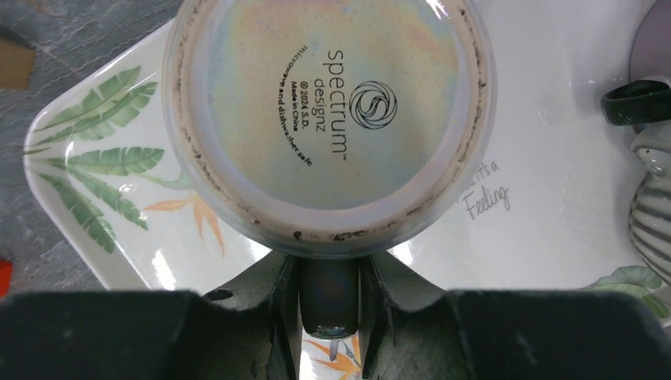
Comparing how far the surface at (394, 302) and the surface at (661, 104) are from the camera, the nearer is the surface at (394, 302).
Between the surface at (24, 32) and the surface at (226, 70), the one that comes first in depth is the surface at (226, 70).
The surface at (187, 195) lies at a distance from the surface at (661, 104) of about 256 mm.
The depth at the surface at (186, 47) is 80 mm.
The distance separating the surface at (186, 47) and the surface at (164, 288) is roughly 197 mm.
The 3D distance between the surface at (394, 302) and the surface at (226, 70) comes to 65 mm.
The surface at (164, 288) appears at a camera distance of 230 mm.
